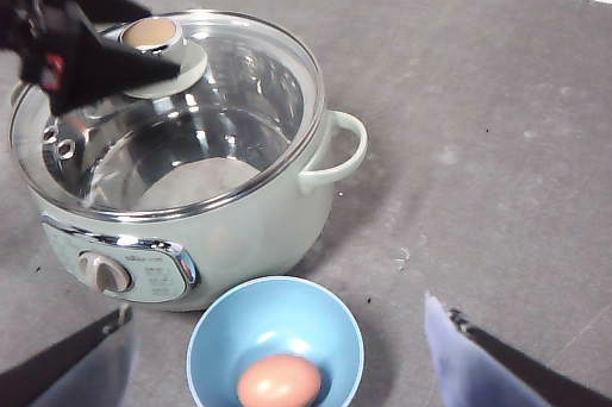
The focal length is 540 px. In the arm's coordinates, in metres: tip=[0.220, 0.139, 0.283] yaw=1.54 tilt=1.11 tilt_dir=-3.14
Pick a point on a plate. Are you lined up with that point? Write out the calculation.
Plate: pixel (207, 338)
Going straight down, the gripper lands: below the picture
Offset right in the picture ≈ -0.067 m
Offset up in the picture ≈ 0.125 m
Picture right, in the arm's axes = (cos(yaw), sin(yaw)) = (cos(1.54), sin(1.54)) = (0.031, 1.000)
Picture up, in the arm's axes = (-sin(yaw), cos(yaw)) = (-1.000, 0.031)
Move = offset right × picture right + offset up × picture up = -0.067 × (0.031, 1.000) + 0.125 × (-1.000, 0.031) = (-0.127, -0.063) m
New position = tip + move = (0.220, 0.139) + (-0.127, -0.063) = (0.093, 0.076) m
Length of the move = √((-0.127)² + (-0.063)²) = 0.142 m
Lined up (within 0.02 m)? 0.142 ≥ 0.02, so no
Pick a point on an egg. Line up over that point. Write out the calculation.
Egg: pixel (279, 384)
Going straight down, the gripper lands: below the picture
Offset right in the picture ≈ -0.015 m
Offset up in the picture ≈ 0.092 m
Picture right, in the arm's axes = (cos(yaw), sin(yaw)) = (cos(1.54), sin(1.54)) = (0.031, 1.000)
Picture up, in the arm's axes = (-sin(yaw), cos(yaw)) = (-1.000, 0.031)
Move = offset right × picture right + offset up × picture up = -0.015 × (0.031, 1.000) + 0.092 × (-1.000, 0.031) = (-0.092, -0.012) m
New position = tip + move = (0.220, 0.139) + (-0.092, -0.012) = (0.128, 0.127) m
Length of the move = √((-0.092)² + (-0.012)²) = 0.093 m
Lined up before moving (within 0.02 m)? 0.093 ≥ 0.02, so no
